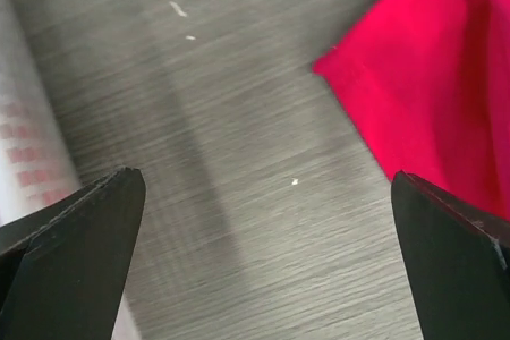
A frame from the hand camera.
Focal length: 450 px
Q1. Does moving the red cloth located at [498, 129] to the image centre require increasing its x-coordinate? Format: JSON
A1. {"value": "no"}

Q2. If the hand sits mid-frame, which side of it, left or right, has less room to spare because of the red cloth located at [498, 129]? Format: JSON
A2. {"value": "right"}

